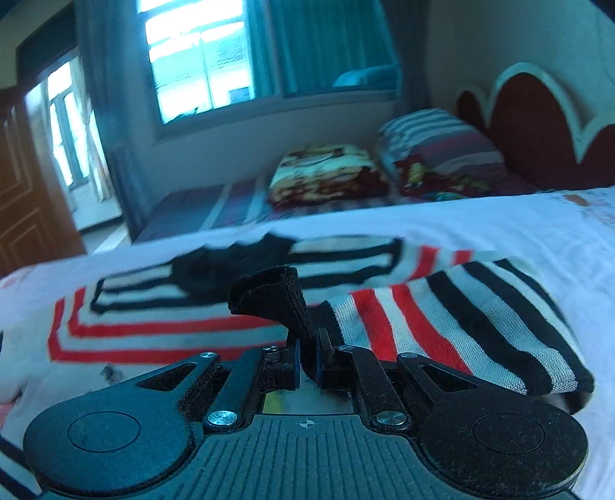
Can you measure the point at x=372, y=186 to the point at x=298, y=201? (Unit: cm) ~30.5 cm
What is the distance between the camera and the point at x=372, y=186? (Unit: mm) That's 1091 mm.
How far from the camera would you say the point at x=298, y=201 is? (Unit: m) Close to 1.133 m.
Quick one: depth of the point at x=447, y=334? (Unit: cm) Roughly 17.4 cm.
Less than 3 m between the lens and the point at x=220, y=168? Yes
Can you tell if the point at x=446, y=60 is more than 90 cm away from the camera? Yes
